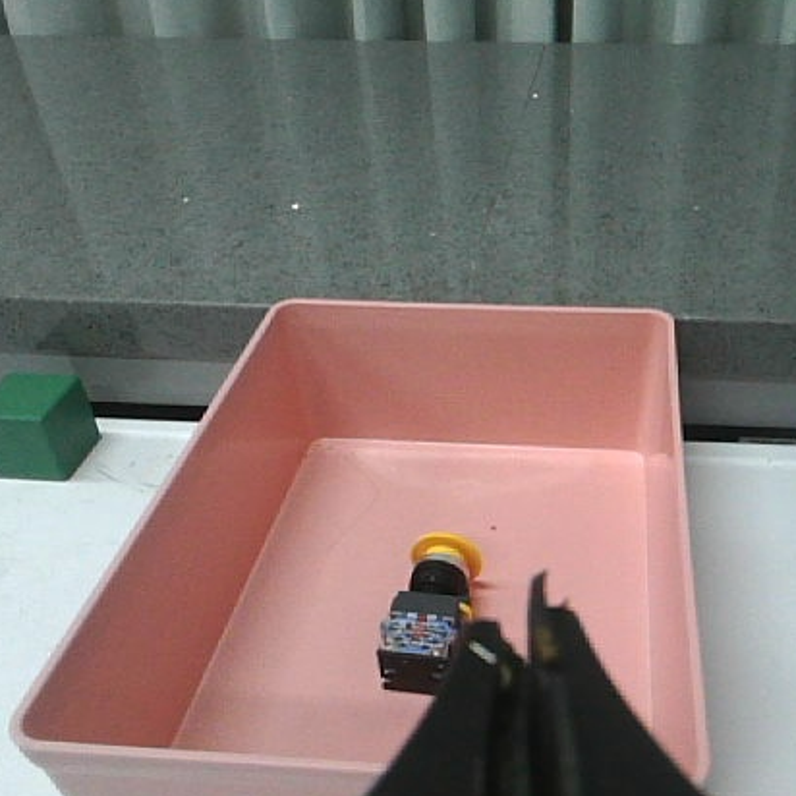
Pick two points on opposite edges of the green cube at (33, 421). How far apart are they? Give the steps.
True size: about 6.6 cm
Opposite edges: (31, 478), (36, 374)
Apparent size = sqrt((36 - 31)^2 + (478 - 374)^2) = 104 px
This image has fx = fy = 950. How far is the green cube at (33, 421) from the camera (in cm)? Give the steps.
Distance from the camera = focal length * true size / apparent size = 950 * 6.6 / 104 = 60.3 cm
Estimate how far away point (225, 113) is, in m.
0.892
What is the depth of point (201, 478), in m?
0.464
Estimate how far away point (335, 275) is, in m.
0.619
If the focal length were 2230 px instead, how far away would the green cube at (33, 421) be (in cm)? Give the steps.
Distance from the camera = focal length * true size / apparent size = 2230 * 6.6 / 104 = 141.5 cm
